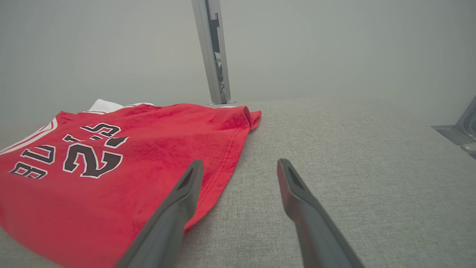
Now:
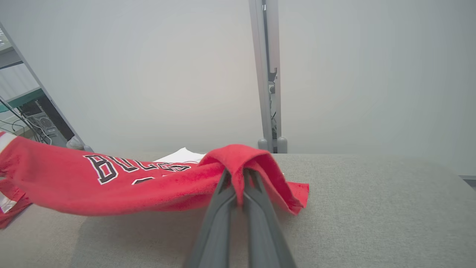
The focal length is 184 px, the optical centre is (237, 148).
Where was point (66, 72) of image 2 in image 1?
out of view
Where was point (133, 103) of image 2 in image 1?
[42, 66]
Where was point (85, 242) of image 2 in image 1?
out of view
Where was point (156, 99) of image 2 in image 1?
[72, 59]
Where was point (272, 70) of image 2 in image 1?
[213, 17]
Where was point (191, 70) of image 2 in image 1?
[114, 17]
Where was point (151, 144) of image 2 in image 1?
hidden
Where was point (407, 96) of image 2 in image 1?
[348, 46]
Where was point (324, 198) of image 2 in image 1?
[274, 129]
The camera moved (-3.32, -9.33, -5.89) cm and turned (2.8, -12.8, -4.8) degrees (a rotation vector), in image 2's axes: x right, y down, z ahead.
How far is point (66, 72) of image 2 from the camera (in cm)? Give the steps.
In image 1: out of view, so can't triangulate
Estimated depth: about 73.2 cm
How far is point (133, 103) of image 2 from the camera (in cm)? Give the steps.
In image 1: (42, 66)
Lens distortion: too large to triangulate
Estimated depth: about 75.5 cm
